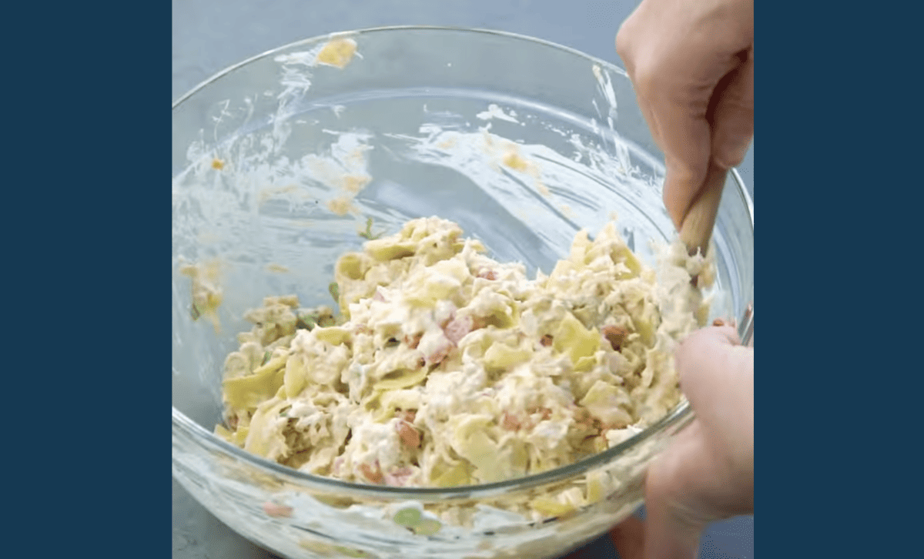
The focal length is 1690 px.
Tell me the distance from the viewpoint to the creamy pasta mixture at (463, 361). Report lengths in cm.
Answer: ~76.5 centimeters.
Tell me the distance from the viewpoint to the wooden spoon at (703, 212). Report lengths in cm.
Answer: ~78.0 centimeters.
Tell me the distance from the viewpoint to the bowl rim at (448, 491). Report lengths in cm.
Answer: ~67.2 centimeters.
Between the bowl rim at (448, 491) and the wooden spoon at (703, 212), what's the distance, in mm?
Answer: ~197 millimeters.
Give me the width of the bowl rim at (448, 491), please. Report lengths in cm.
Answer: ~23.6 centimeters.
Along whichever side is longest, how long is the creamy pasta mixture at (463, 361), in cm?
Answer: ~22.4 centimeters.
